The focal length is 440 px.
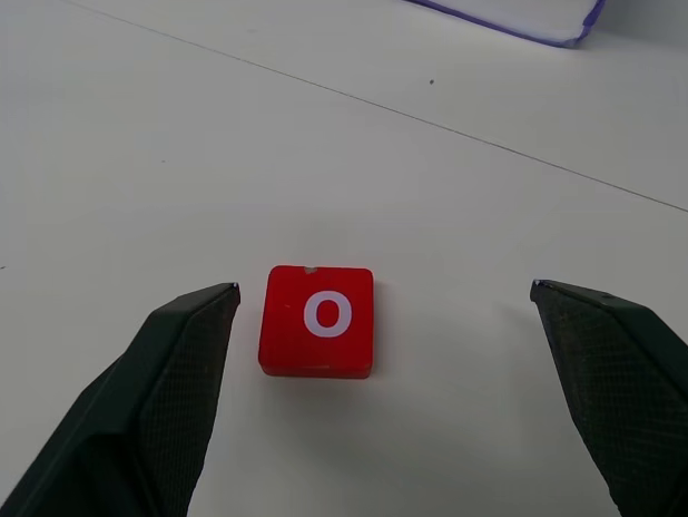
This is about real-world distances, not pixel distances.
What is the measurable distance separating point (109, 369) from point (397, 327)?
8.6 centimetres

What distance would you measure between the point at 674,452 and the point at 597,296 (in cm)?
3.1

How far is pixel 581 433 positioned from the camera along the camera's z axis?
83 mm

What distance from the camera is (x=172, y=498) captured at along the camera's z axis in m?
0.066

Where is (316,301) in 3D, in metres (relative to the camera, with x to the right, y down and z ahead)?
(-0.008, 0.012, 0.121)

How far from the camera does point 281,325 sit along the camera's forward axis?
4.62 inches

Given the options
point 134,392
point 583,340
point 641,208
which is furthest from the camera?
point 641,208

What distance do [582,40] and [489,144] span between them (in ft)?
0.326

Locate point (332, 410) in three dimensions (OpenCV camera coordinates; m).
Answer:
(-0.003, 0.041, 0.119)

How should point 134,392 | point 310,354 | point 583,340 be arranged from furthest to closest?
point 310,354 → point 583,340 → point 134,392

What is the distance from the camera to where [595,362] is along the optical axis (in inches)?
3.11

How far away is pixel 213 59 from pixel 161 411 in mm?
189

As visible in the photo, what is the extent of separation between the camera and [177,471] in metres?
0.068

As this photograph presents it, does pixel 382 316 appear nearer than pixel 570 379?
No

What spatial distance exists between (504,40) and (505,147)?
0.253 feet

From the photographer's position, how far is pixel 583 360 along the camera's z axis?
83 millimetres

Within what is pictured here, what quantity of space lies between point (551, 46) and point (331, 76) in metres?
0.115

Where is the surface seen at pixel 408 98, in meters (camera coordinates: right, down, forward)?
(0.029, -0.072, 0.196)

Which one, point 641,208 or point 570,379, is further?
point 641,208

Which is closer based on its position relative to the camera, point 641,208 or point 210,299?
point 210,299

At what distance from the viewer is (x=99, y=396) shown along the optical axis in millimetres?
61

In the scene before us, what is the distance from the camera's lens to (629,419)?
0.069 m

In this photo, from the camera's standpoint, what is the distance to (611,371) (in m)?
0.074
